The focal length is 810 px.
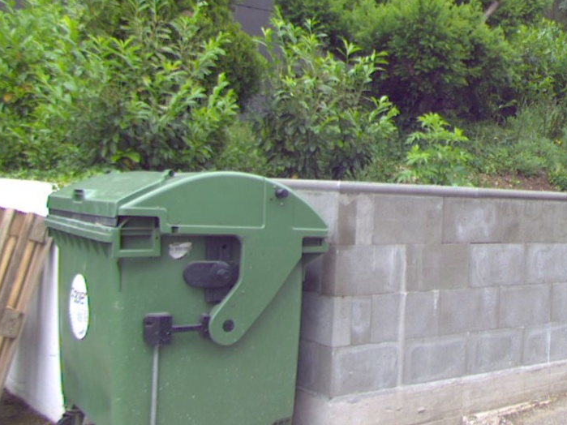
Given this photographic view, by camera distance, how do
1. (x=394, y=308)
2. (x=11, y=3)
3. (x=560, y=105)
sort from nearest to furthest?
1. (x=394, y=308)
2. (x=11, y=3)
3. (x=560, y=105)

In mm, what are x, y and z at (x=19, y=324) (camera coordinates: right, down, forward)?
(-1440, 600, 4722)

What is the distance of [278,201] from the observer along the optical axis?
3720mm

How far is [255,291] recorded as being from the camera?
12.0 ft

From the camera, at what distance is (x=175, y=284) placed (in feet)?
11.8

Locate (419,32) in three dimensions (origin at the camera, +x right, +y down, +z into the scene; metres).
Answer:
(1.17, -1.48, 6.80)

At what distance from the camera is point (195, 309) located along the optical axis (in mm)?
3621

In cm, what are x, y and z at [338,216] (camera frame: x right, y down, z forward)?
(29, 2, 409)

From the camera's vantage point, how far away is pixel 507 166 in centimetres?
749

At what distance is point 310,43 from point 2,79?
105 inches

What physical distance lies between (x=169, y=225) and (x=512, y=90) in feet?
24.2

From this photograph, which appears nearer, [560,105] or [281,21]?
[281,21]

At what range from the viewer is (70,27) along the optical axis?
5319 millimetres

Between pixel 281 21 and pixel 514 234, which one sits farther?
pixel 281 21

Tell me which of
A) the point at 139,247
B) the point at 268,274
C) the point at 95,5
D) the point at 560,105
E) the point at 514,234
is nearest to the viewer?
the point at 139,247

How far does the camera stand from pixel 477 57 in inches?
290

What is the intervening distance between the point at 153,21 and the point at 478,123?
432cm

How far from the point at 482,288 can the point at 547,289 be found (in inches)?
25.2

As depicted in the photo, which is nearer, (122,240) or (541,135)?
(122,240)

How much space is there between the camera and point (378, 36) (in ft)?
23.4

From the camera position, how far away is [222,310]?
3.62 metres

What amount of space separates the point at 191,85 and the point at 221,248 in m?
2.26

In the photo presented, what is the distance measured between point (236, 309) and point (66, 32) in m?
2.50
